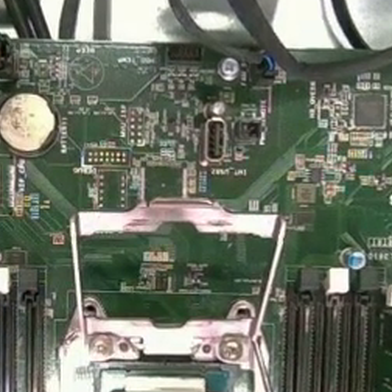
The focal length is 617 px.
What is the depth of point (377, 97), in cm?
22.2
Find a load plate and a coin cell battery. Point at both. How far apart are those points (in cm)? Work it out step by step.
Load plate: pixel (179, 209), depth ≈ 22.1 cm
Coin cell battery: pixel (22, 122), depth ≈ 21.4 cm
Gap in the image plane ≈ 6.2 cm
Depth gap = 22.1 − 21.4 = 0.7 cm
Distance = √(gap in the image plane² + depth gap²) = √(6.2² + 0.7²) = 6.2 cm
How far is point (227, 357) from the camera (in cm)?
22.1
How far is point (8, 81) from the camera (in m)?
0.219
